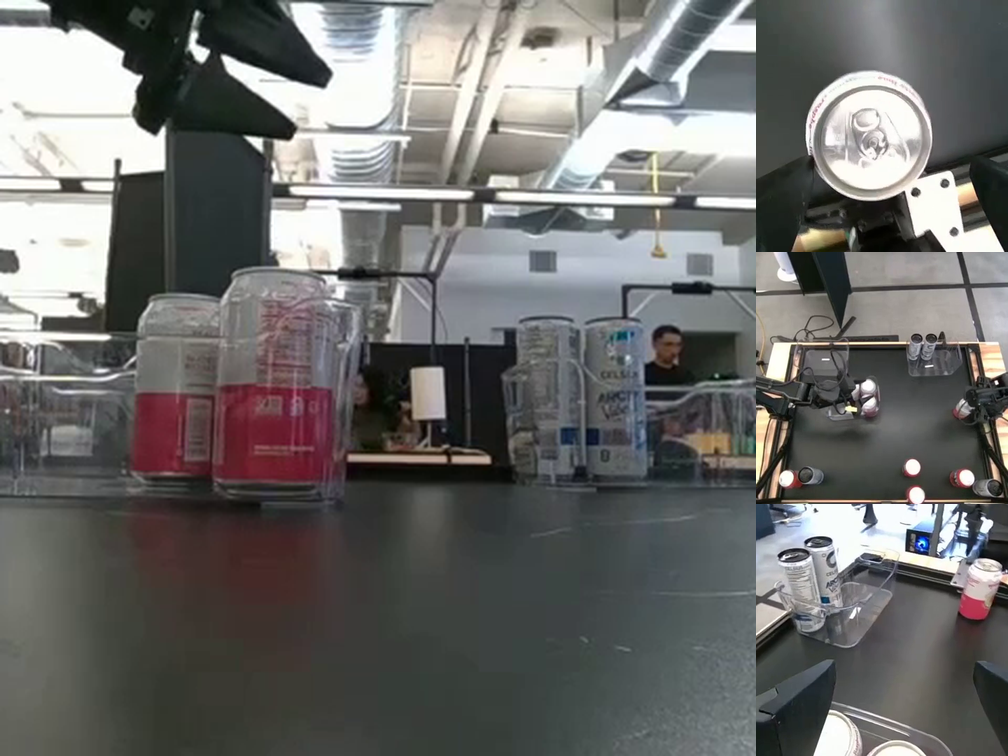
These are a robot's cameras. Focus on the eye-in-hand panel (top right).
Prompt: Tell me the gap between the fingertips and the lone pink-and-white can seen at (869,133). Measure in centimeters.
Response: roughly 2.1 centimetres

